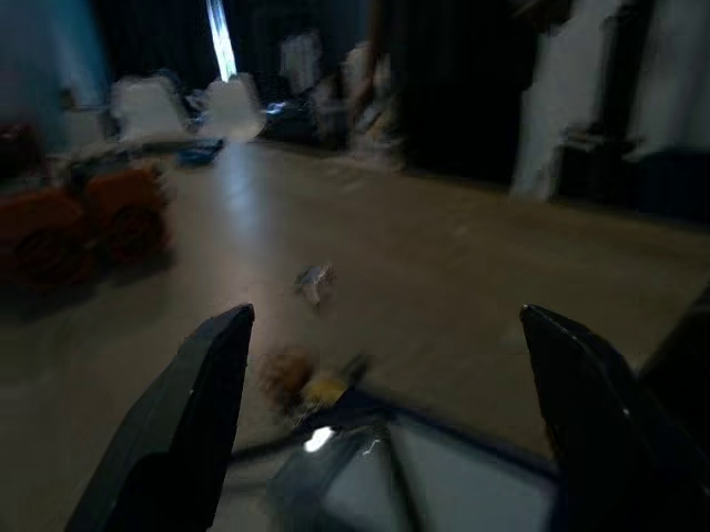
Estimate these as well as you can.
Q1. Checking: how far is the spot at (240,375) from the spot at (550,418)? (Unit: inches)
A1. about 2.7in

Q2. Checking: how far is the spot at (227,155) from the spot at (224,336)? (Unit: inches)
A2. about 33.7in

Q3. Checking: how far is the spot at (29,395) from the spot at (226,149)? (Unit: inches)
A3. about 28.2in

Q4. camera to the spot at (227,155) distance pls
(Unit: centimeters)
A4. about 87.8cm

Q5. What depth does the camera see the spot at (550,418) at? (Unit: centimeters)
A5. about 9.3cm

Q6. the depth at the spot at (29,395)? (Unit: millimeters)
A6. about 278mm

